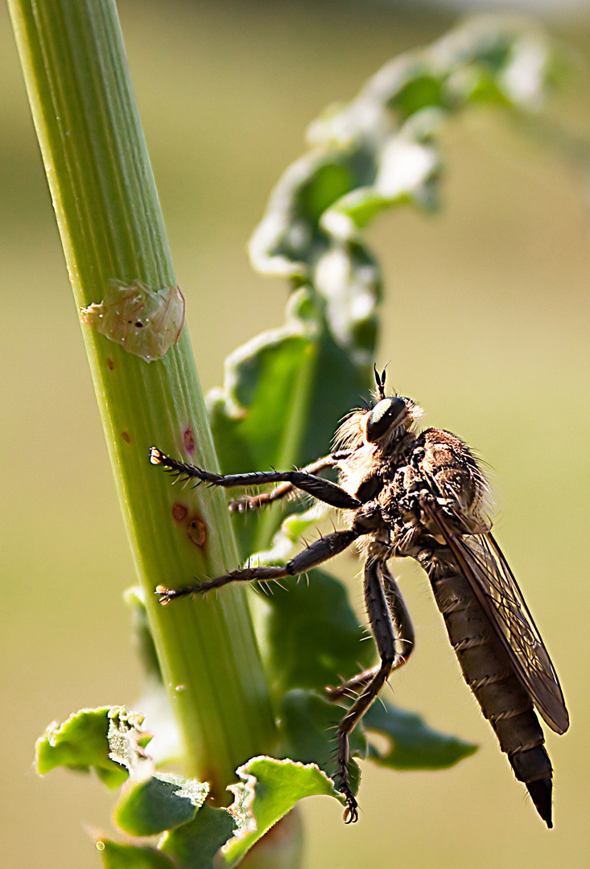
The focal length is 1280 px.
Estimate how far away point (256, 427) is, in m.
0.049
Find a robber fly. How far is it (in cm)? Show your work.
Position in the image: (452, 556)
Edges: (338, 431), (550, 824)
Span in pixels = sqrt((550 - 338)^2 + (824 - 431)^2) = 447 px
Actual span: about 2.0 cm
Distance = focal length * actual span / span in pixels = 1280 * 2.0 / 447 = 5.7 cm
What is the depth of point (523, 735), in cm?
5.6
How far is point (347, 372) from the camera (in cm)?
4.9
